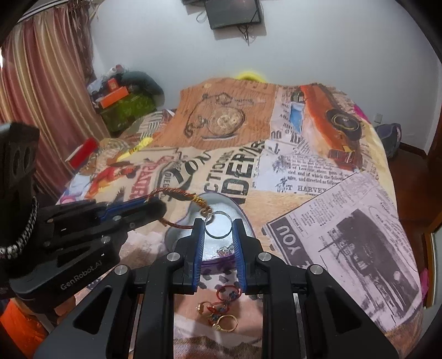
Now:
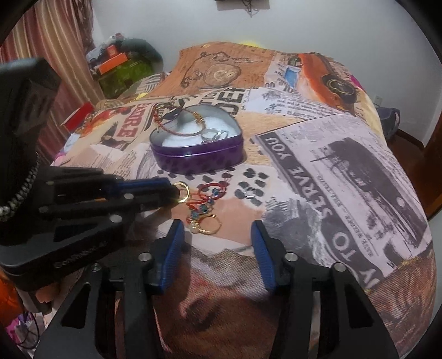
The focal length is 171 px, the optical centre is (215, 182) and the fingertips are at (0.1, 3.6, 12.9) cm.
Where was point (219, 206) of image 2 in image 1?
[235, 307]
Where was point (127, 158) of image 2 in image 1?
[143, 250]
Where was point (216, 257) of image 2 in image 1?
[235, 349]
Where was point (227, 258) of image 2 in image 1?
[243, 350]
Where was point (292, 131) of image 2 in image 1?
[302, 213]
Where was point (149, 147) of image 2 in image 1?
[162, 240]
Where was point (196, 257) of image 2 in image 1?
[219, 350]
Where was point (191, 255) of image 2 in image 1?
[215, 349]
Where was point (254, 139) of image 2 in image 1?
[266, 229]
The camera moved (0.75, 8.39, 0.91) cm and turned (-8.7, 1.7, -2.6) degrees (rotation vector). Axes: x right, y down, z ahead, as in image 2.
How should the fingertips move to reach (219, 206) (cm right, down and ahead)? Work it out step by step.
Match in image 1: (235, 307)
Lens distortion: too large to triangulate
Depth by eye ≈ 14.7 cm
Right of the camera = (x - centre x) × depth / focal length = (219 - 215) × 14.7 / 171 = 0.3 cm
Down from the camera = (y - centre y) × depth / focal length = (206 - 182) × 14.7 / 171 = 2.1 cm
Offset = (right, down, depth) - fingertips = (0.3, 2.1, 14.7) - (0.1, 3.6, 12.9) = (0.2, -1.5, 1.8) cm
Would closing now pinch that exact spot? no
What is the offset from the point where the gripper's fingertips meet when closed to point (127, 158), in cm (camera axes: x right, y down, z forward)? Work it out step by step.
Match in image 1: (143, 250)
Lens distortion: too large to triangulate
Depth by eye ≈ 19.5 cm
Right of the camera ≈ -11.2 cm
Down from the camera ≈ -3.0 cm
Offset = (right, down, depth) - fingertips = (-11.2, -3.0, 19.5) - (0.1, 3.6, 12.9) = (-11.3, -6.6, 6.6) cm
Would closing now pinch that exact spot? no
